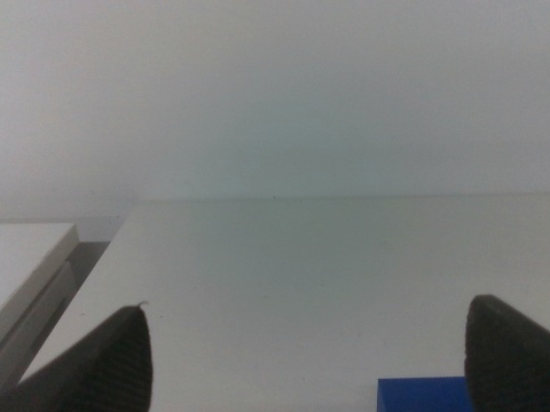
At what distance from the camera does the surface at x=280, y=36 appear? Roughly 22.4 inches from the viewpoint.
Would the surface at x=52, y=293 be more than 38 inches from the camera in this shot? No.
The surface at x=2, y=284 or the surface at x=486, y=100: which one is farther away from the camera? The farther one is the surface at x=486, y=100.
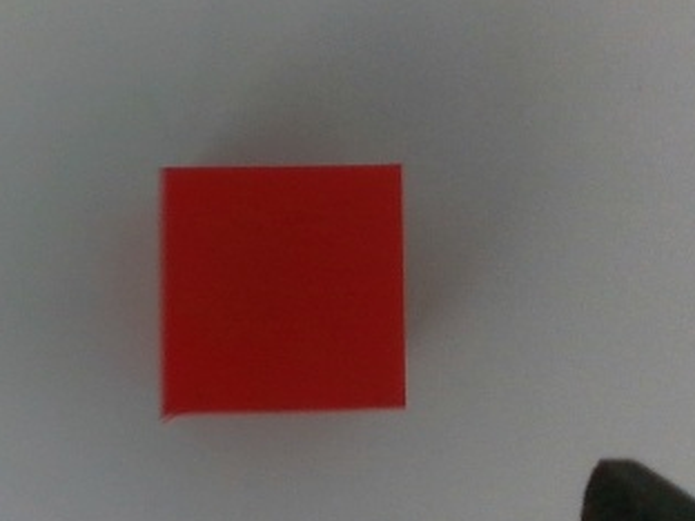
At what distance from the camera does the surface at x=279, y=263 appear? Roughly 8.3 inches from the viewpoint.
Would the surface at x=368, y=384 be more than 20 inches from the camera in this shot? No.
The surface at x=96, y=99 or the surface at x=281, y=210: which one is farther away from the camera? The farther one is the surface at x=96, y=99.
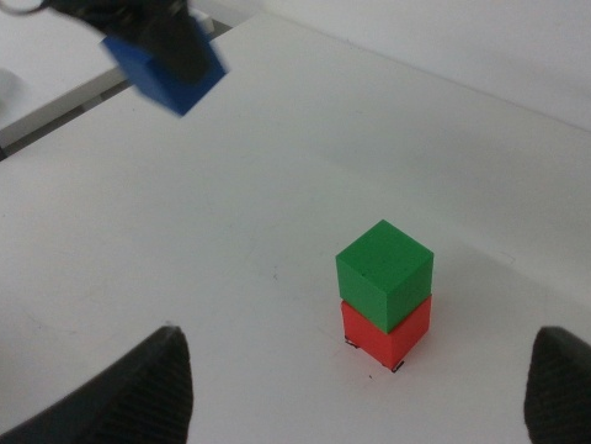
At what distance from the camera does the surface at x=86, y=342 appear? Roughly 19.9 inches from the viewpoint.
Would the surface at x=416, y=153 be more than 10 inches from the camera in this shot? Yes.
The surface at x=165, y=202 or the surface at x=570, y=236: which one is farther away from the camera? The farther one is the surface at x=165, y=202.
